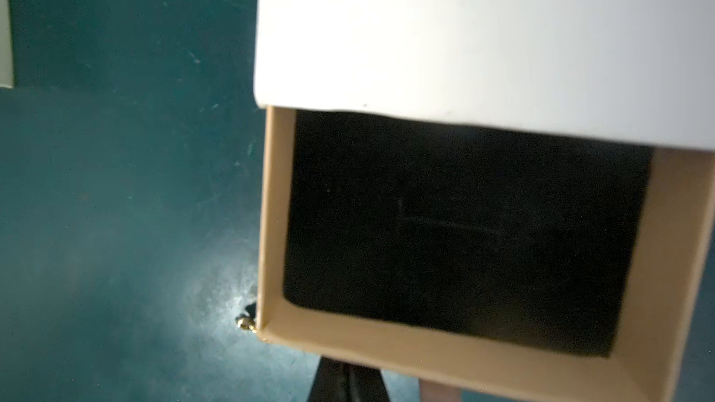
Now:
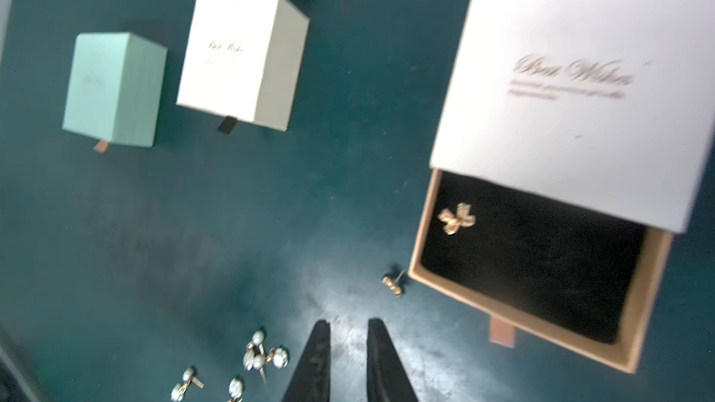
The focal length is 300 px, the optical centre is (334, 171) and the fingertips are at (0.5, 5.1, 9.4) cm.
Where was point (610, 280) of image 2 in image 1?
[599, 253]
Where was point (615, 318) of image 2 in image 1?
[611, 315]
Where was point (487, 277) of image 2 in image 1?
[400, 293]
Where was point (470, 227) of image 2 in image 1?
[359, 212]
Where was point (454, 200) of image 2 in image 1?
[322, 165]
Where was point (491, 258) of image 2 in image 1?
[403, 258]
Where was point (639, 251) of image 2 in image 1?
[644, 193]
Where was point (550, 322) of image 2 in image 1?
[508, 342]
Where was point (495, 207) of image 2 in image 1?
[398, 164]
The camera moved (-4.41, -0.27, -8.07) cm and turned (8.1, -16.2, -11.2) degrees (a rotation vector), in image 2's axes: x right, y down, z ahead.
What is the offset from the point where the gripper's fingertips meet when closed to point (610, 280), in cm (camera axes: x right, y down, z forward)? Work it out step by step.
Match in image 1: (599, 253)
Lens distortion: small
Corrected for the turn = (599, 253) rotated by (-8.1, 16.2, 11.2) degrees = (802, 434)
Parallax in x = 802 - 610 = 192 px
Pixels from centre = 802 - 334 = 468 px
Depth = (focal length * move right - pixels from centre * move ahead) / parallax = (300 * (-4.41) - 468 * (-8.07)) / 192 = (-1323 - (-3776.76)) / 192 = 2453.76 / 192 = 12.8 cm
Right of the camera: about 11.8 cm
Down from the camera: about 4.4 cm
Offset = (right, down, depth) - fingertips = (11.8, 4.4, 12.8) - (0.5, 5.1, 9.4) = (11.3, -0.7, 3.4) cm
If I closed now, would that point be between the fingertips? no
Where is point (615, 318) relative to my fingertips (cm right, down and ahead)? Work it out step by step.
Match in image 1: (611, 315)
Lens distortion: small
Corrected for the turn = (611, 315) rotated by (-8.1, 16.2, 11.2) degrees = (825, 547)
Parallax in y = 547 - 318 = 229 px
Pixels from centre = 547 - 171 = 376 px
Depth = (focal length * move down - pixels from centre * move ahead) / parallax = (300 * (-0.27) - 376 * (-8.07)) / 229 = (-81 - (-3034.32)) / 229 = 2953.32 / 229 = 12.9 cm
Right of the camera: about 12.1 cm
Down from the camera: about 5.9 cm
Offset = (right, down, depth) - fingertips = (12.1, 5.9, 12.9) - (0.5, 5.1, 9.4) = (11.6, 0.8, 3.5) cm
If I closed now, would that point be between the fingertips? no
